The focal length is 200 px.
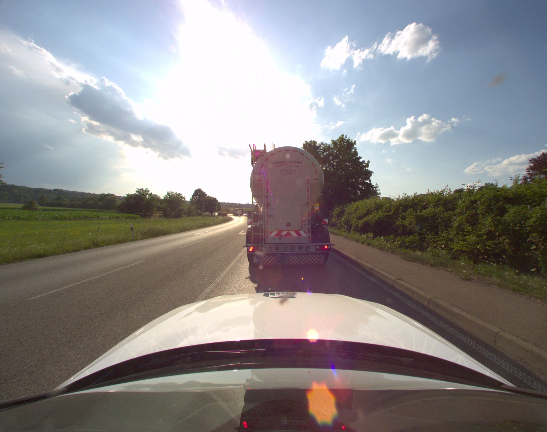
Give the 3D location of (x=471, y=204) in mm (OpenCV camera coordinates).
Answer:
(5922, -315, 6253)

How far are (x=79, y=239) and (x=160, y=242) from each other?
3669 millimetres

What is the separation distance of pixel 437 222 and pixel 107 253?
1262cm

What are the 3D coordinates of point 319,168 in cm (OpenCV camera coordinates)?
(134, -147, 653)

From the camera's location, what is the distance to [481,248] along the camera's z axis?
5227 mm

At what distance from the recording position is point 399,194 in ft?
34.5

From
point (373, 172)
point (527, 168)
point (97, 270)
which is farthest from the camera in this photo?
point (373, 172)

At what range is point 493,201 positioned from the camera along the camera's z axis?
5.46 meters

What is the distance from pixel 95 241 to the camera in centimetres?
1031

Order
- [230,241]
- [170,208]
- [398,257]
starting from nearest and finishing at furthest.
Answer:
[398,257] → [230,241] → [170,208]

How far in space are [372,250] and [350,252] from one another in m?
1.24

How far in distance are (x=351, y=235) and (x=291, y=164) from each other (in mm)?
8340

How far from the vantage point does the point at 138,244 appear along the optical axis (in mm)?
10879

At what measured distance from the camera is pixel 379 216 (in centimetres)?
1008

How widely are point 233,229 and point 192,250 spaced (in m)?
14.6

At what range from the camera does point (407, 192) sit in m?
10.4

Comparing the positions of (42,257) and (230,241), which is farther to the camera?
(230,241)

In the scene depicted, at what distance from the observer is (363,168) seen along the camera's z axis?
1056 inches

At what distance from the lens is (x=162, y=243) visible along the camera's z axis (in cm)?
1146

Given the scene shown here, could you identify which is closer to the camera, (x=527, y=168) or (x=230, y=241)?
(x=230, y=241)

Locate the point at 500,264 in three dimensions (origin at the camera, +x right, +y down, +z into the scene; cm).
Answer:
(534, 118, 491)

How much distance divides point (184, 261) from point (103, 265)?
2.32m

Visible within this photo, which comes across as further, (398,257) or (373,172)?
(373,172)
